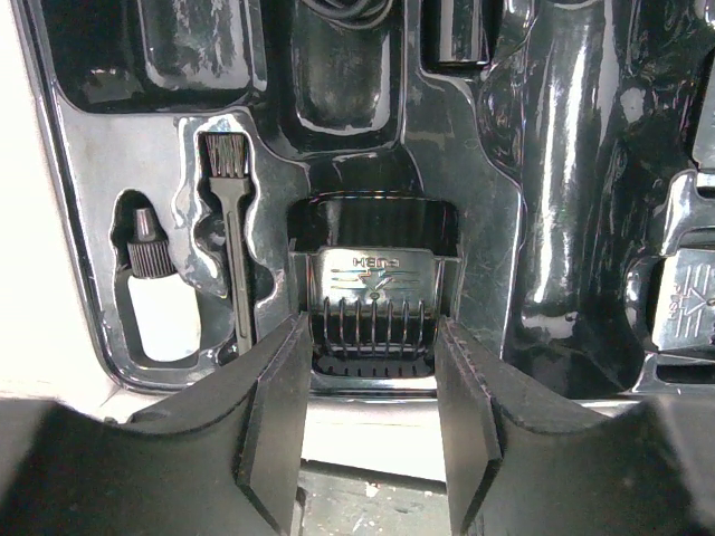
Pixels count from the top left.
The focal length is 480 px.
Q1. How far from the camera would you say pixel [94, 274] is?
A1. 160 mm.

Q2. how far away is pixel [358, 262] from the camera in this shot
A2. 148 mm.

Q3. dist pixel [285, 482] to pixel [670, 133]?
A3. 141 mm.

Q4. Measured from the camera, is pixel [470, 113] farther than pixel [285, 482]?
A4. Yes.

Q5. Say the depth of pixel [525, 112].
A5. 149 mm.

Q6. please estimate depth for pixel [670, 133]
A6. 138 mm.

Q7. Give an estimate of the distance between pixel [94, 274] and pixel [470, 113].
A7. 129 mm.

Q8. Distance of pixel [289, 269] from the lens?
A8. 150 mm.

